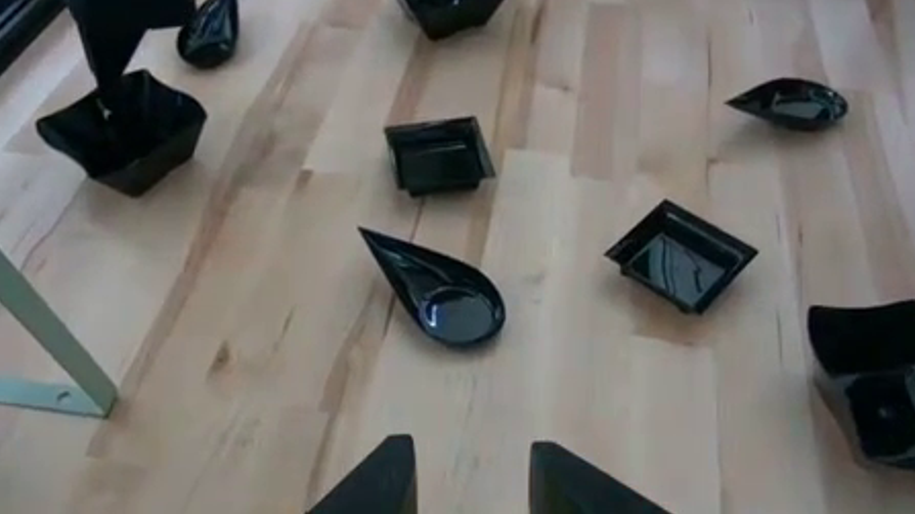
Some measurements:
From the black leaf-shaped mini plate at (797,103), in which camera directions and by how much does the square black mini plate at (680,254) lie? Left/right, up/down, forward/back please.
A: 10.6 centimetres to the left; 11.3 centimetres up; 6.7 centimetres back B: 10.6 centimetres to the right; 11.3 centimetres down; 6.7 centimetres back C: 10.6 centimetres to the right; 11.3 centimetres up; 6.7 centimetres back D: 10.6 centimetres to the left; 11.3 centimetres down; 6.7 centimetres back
D
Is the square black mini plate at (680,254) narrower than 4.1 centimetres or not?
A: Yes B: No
B
